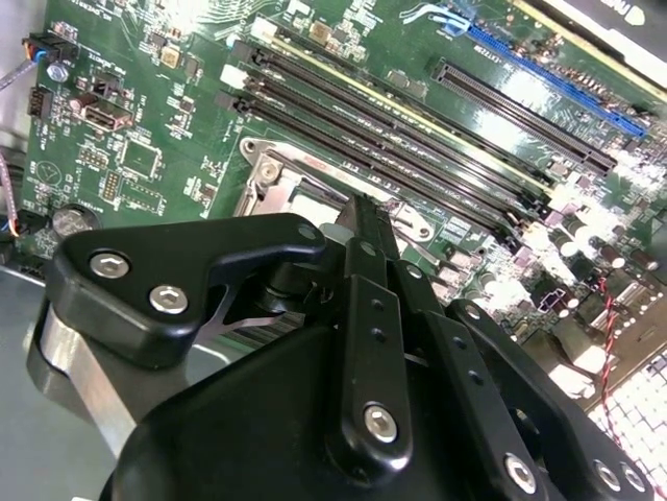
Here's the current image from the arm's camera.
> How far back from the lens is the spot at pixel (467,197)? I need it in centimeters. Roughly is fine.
about 20 centimeters
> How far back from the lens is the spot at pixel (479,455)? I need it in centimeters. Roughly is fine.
about 7 centimeters
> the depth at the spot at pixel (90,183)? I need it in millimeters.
about 203 millimeters
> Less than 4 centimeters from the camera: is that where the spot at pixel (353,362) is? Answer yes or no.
no
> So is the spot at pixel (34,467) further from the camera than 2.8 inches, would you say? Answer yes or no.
yes
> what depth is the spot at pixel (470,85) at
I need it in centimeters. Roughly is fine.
about 17 centimeters
